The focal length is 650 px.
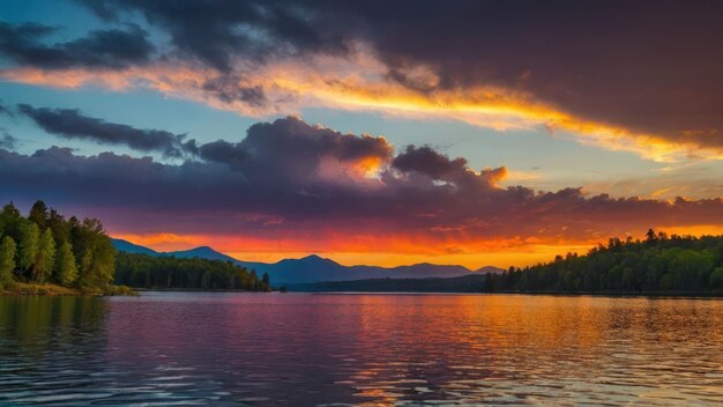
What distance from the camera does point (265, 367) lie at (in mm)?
43656

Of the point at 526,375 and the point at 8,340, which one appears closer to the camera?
the point at 526,375

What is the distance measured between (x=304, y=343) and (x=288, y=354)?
9.21 meters

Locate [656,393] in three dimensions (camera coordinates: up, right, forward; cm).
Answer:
(-1028, 1596, 3500)

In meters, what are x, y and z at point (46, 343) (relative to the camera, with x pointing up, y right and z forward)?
(-11.77, -26.41, 54.28)

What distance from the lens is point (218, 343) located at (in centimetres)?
5953

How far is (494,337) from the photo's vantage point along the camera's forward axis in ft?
235

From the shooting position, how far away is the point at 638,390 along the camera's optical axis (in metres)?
36.0

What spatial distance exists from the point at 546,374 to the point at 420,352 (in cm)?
1514

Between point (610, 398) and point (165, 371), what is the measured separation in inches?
1024

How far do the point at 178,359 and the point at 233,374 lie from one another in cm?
889

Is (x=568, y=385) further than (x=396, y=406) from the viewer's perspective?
Yes

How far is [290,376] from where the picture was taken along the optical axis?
1556 inches

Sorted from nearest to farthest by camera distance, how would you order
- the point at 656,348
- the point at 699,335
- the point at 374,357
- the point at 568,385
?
the point at 568,385
the point at 374,357
the point at 656,348
the point at 699,335

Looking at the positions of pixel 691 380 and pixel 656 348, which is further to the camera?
pixel 656 348

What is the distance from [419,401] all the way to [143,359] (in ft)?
77.6

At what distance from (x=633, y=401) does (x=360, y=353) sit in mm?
25464

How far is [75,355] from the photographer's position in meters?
47.2

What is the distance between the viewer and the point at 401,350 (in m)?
56.0

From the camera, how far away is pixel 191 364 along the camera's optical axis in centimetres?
4416

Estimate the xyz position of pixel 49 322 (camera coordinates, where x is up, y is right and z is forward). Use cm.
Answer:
(-1452, -3833, 7938)

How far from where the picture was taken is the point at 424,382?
38.2 m

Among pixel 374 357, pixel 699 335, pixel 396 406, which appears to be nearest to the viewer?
pixel 396 406
